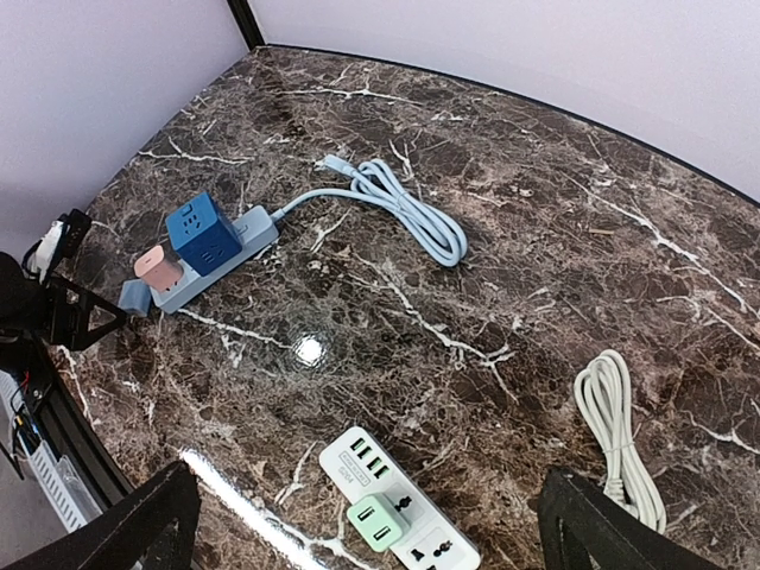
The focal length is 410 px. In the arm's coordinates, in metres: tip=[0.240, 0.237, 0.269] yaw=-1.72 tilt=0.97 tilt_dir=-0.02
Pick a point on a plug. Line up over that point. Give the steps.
Plug: pixel (373, 515)
Spot straight below the gripper: (422, 492)
Offset right in the picture ≈ -0.033 m
Offset up in the picture ≈ -0.017 m
Picture right, in the arm's axes = (cos(yaw), sin(yaw)) = (cos(-1.72), sin(-1.72)) = (-0.149, -0.989)
Picture up, in the arm's axes = (-sin(yaw), cos(yaw)) = (0.989, -0.149)
Move = offset right × picture right + offset up × picture up = -0.033 × (-0.149, -0.989) + (-0.017) × (0.989, -0.149) = (-0.012, 0.035) m
Target = tip + move = (0.240, 0.237) + (-0.012, 0.035) = (0.228, 0.272) m
Distance to move = √((-0.012)² + 0.035²) = 0.037 m
Lined up to begin with (within 0.02 m)? 0.037 ≥ 0.02, so no
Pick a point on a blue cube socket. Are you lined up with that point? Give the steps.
Blue cube socket: pixel (202, 234)
Spot straight below the gripper: (422, 492)
Offset right in the picture ≈ -0.210 m
Offset up in the picture ≈ 0.239 m
Picture right, in the arm's axes = (cos(yaw), sin(yaw)) = (cos(-1.72), sin(-1.72)) = (-0.149, -0.989)
Picture up, in the arm's axes = (-sin(yaw), cos(yaw)) = (0.989, -0.149)
Move = offset right × picture right + offset up × picture up = -0.210 × (-0.149, -0.989) + 0.239 × (0.989, -0.149) = (0.268, 0.172) m
Target = tip + move = (0.240, 0.237) + (0.268, 0.172) = (0.508, 0.409) m
Distance to move = √(0.268² + 0.172²) = 0.318 m
Lined up (within 0.02 m)? 0.318 ≥ 0.02, so no
